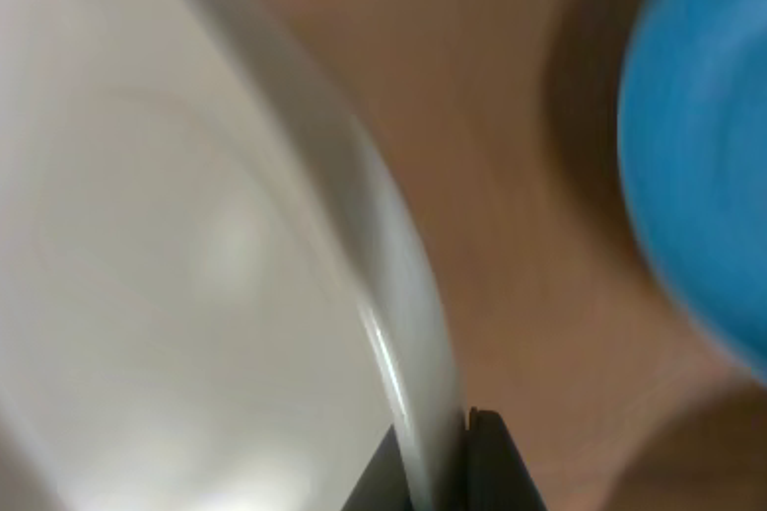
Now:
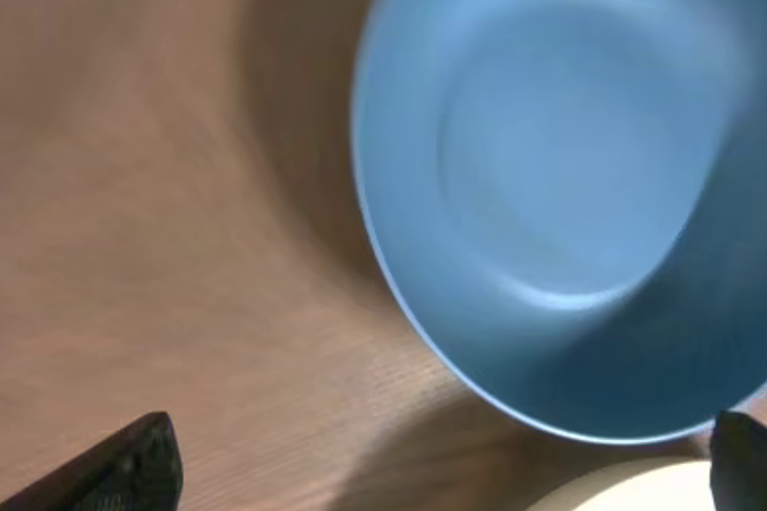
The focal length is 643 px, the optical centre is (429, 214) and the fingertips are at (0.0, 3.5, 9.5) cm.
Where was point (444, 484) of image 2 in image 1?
[734, 469]
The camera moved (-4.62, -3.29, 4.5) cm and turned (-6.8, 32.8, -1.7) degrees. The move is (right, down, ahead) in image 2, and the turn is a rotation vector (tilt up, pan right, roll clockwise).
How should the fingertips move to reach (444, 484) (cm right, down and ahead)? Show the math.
Same point in image 1: (734, 469)
Lens distortion: small
With the camera's turn undone = (734, 469) rotated by (6.8, -32.8, 1.7) degrees = (336, 368)
Parallax in y = 368 - 484 = -116 px
Pixels from centre = 368 - 214 = 154 px
Depth = (focal length × move down - pixels from centre × move ahead) / parallax = (643 × (-3.29) - 154 × 4.5) / (-116) = (-2115.47 - 693) / (-116) = -2808.47 / (-116) = 24.2 cm
Right of the camera = (x - centre x) × depth / focal length = (444 - 429) × 24.2 / 643 = 0.6 cm
Down from the camera = (y - centre y) × depth / focal length = (484 - 214) × 24.2 / 643 = 10.2 cm
Offset = (right, down, depth) - fingertips = (0.6, 10.2, 24.2) - (0.0, 3.5, 9.5) = (0.6, 6.7, 14.7) cm
Between the fingers? no
